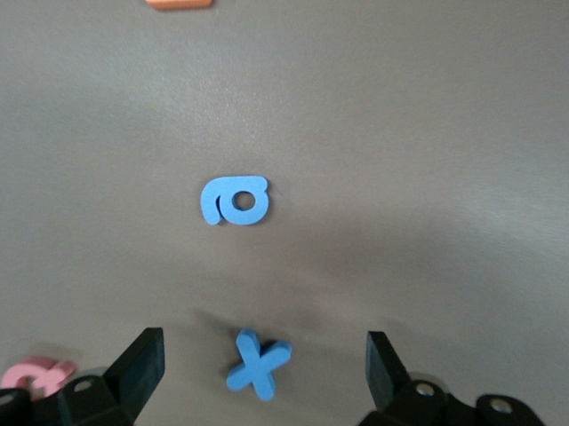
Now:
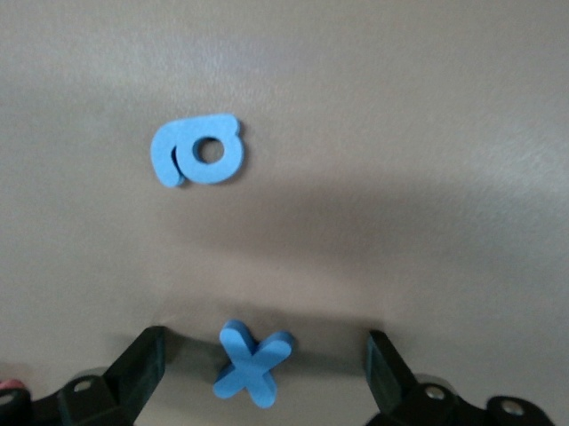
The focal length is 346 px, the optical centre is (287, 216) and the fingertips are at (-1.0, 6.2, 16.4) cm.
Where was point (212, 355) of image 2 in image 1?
[228, 355]
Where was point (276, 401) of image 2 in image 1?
[274, 395]
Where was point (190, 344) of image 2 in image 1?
[211, 345]
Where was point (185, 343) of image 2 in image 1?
[206, 344]
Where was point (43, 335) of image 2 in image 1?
[96, 328]
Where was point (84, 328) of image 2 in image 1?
[129, 325]
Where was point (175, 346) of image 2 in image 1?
[199, 346]
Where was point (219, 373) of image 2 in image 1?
[232, 369]
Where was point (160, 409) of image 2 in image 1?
[179, 395]
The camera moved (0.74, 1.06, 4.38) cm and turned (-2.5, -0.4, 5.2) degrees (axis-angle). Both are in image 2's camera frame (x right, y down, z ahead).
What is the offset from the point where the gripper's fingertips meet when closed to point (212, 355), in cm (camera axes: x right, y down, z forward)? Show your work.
In image 1: (228, 355)
Lens distortion: small
Corrected for the turn = (228, 355) rotated by (2.5, 0.4, -5.2) degrees = (243, 342)
Disparity in x = 243 - 212 = 31 px
Pixels from centre = 243 - 287 = -44 px
Depth = (focal length * move right - pixels from centre * move ahead) / disparity = (346 * 0.74 - (-44) * 4.38) / 31 = (256.04 - (-192.72)) / 31 = 448.76 / 31 = 14.5 cm
Right of the camera = (x - centre x) * depth / focal length = (212 - 287) * 14.5 / 346 = -3.1 cm
Down from the camera = (y - centre y) * depth / focal length = (355 - 216) * 14.5 / 346 = 5.8 cm
From the fingertips = (right, down, depth) - fingertips = (-3.1, 5.8, 14.5) - (-1.0, 6.2, 16.4) = (-2.1, -0.4, -1.9) cm
Between the fingers? maybe
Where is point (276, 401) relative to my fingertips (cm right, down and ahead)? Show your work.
In image 1: (274, 395)
Lens distortion: small
Corrected for the turn = (274, 395) rotated by (2.5, 0.4, -5.2) degrees = (292, 377)
Disparity in y = 377 - 401 = -24 px
Pixels from centre = 377 - 216 = 161 px
Depth = (focal length * move down - pixels from centre * move ahead) / disparity = (346 * 1.06 - 161 * 4.38) / (-24) = (366.76 - 705.18) / (-24) = -338.42 / (-24) = 14.1 cm
Right of the camera = (x - centre x) * depth / focal length = (276 - 287) * 14.1 / 346 = -0.4 cm
Down from the camera = (y - centre y) * depth / focal length = (401 - 216) * 14.1 / 346 = 7.5 cm
From the fingertips = (right, down, depth) - fingertips = (-0.4, 7.5, 14.1) - (-1.0, 6.2, 16.4) = (0.6, 1.3, -2.3) cm
Between the fingers? maybe
